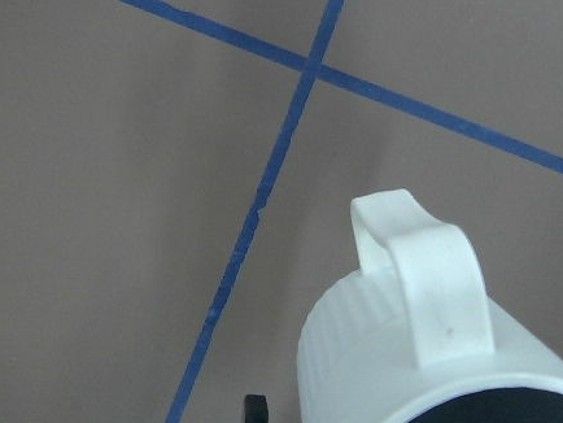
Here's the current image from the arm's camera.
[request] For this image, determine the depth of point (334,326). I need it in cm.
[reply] Approx. 18.6 centimeters.
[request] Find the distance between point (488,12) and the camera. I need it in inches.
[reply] Approx. 15.1 inches.
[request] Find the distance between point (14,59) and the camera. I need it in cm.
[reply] Approx. 39.1 centimeters.
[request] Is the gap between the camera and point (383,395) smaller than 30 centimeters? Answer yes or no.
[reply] Yes.
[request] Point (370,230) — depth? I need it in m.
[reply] Approx. 0.171 meters.
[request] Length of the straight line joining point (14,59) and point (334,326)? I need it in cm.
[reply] Approx. 31.2 centimeters.
